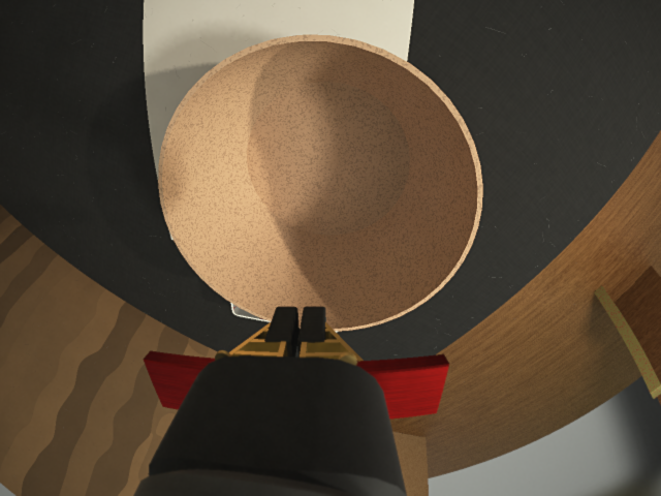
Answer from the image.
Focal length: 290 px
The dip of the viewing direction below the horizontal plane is 54°.
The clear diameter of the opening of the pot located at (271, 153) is 21 cm.
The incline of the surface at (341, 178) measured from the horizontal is 0°.
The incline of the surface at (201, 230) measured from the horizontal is 83°.
